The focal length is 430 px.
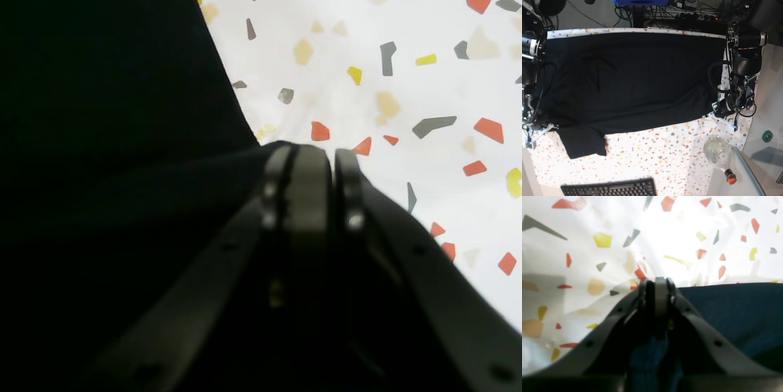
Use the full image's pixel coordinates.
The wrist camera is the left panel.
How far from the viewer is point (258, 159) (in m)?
0.172

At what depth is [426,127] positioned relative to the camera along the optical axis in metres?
0.181

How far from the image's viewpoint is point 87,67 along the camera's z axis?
0.185m

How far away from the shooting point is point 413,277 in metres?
0.072

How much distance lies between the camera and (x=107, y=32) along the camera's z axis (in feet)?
0.632

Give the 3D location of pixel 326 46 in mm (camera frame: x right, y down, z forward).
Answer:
(29, -64, 187)

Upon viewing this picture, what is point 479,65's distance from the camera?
0.182 m

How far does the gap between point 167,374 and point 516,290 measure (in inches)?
6.68

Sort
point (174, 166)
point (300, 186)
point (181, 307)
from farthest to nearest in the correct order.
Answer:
point (174, 166)
point (300, 186)
point (181, 307)

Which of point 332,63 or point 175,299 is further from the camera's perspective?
point 332,63

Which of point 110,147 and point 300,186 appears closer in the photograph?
point 300,186

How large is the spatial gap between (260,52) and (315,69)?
2.4 cm

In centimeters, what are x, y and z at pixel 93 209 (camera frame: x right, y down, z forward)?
(-6.1, 0.5, 17.1)

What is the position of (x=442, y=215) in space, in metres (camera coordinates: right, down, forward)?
(0.079, 0.009, 0.178)

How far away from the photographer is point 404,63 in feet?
0.604

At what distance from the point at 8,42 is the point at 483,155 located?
0.203 metres

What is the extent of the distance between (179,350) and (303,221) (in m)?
0.040

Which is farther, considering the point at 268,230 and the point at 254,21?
the point at 254,21

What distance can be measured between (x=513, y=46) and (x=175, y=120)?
150 mm

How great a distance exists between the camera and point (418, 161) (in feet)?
0.591

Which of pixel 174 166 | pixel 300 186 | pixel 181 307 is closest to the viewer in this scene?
pixel 181 307

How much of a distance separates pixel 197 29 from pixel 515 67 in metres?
0.139

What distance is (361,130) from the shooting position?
183mm
